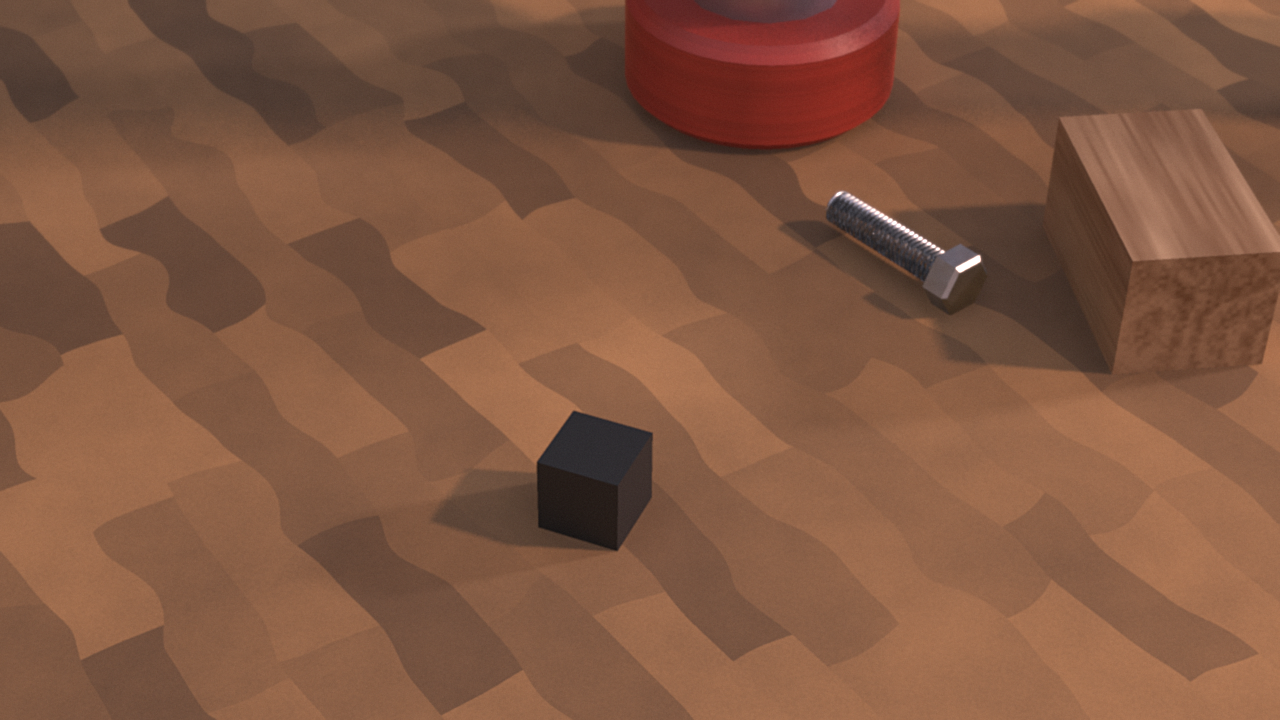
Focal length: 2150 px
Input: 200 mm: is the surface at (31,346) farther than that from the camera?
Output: yes
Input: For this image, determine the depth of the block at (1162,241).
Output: In camera coordinates, the block at (1162,241) has a depth of 539 mm.
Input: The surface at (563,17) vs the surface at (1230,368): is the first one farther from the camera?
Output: yes
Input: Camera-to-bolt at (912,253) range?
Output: From where the picture was taken, the bolt at (912,253) is about 578 mm away.
